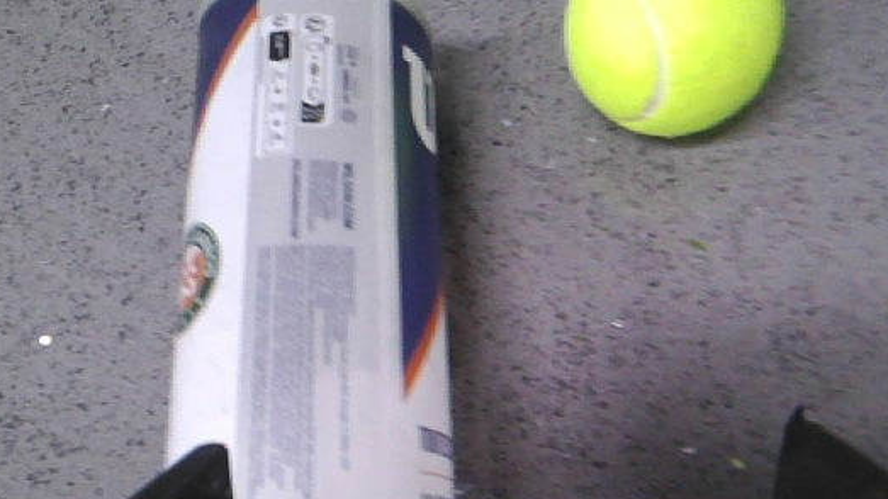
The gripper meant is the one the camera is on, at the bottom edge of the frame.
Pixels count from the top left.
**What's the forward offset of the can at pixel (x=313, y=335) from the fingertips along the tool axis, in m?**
0.088

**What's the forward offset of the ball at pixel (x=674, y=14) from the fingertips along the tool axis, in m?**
0.154

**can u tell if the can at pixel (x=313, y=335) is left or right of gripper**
left

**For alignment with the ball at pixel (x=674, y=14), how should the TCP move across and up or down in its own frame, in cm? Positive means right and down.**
(+4.9, -5.4)

